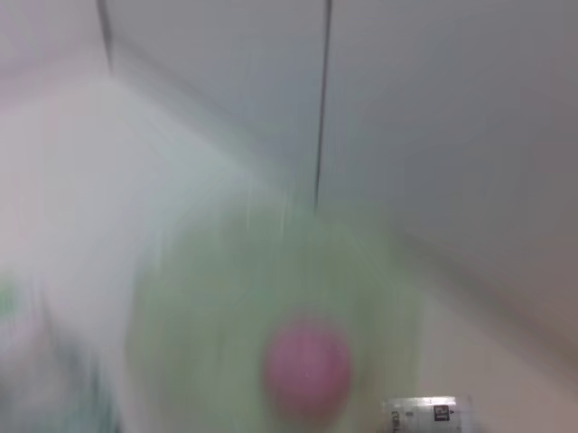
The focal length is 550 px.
Kindly provide the distance between point (522, 110) and the plate located at (209, 308). Tell me briefly.

About 0.280 m apart.

How far apart are point (370, 315) and point (546, 265) in real space, point to point? Tell me briefly.

Best guess: 0.139 m.

Determine whether point (522, 110) is positioned farther from the camera than point (335, 258).

Nope

The plate located at (209, 308) — depth? Tell me briefly.

Estimated at 0.453 m.

Camera-wise, point (370, 315) or point (284, 394), which is closer? Tell me briefly.

It looks like point (284, 394) is nearer.

Work out how far point (19, 50) is from the camera's viewpoint. Tell me briefly.

Its depth is about 0.687 m.

Quick one: depth of point (546, 265)? Tell me briefly.

It's roughly 0.414 m from the lens.

